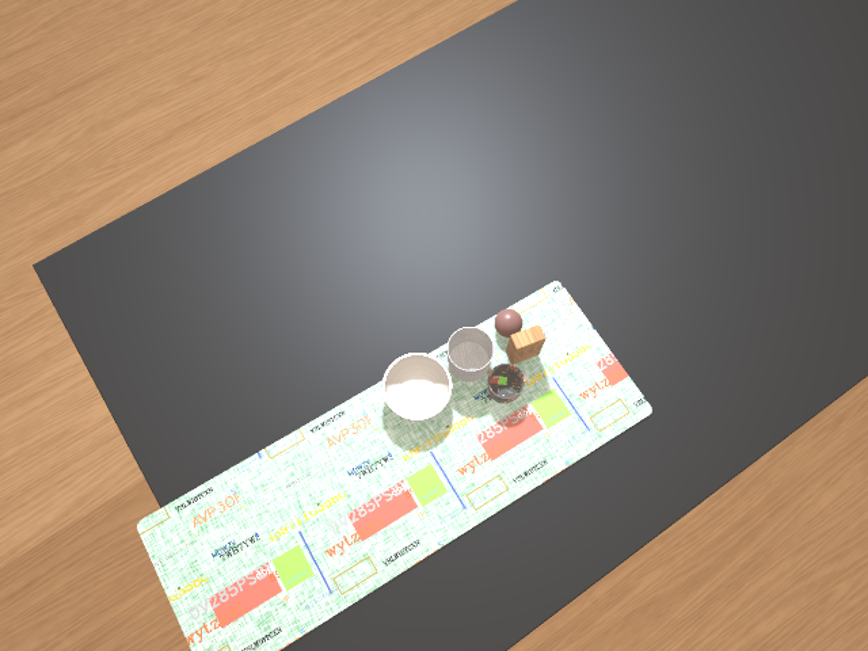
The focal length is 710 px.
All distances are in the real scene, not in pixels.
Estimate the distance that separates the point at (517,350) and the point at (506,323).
approximately 5.6 centimetres
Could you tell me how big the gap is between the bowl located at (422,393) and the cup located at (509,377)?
approximately 4.8 centimetres
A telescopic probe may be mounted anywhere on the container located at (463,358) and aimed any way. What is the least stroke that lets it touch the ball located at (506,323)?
approximately 2.5 centimetres
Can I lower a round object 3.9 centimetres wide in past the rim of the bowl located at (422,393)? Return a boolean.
true
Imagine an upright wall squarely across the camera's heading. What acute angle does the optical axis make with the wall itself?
approximately 20 degrees
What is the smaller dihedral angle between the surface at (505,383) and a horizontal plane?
approximately 0 degrees
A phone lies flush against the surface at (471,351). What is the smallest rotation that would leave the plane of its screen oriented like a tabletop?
approximately 0 degrees
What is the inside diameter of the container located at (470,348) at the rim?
approximately 6.0 centimetres
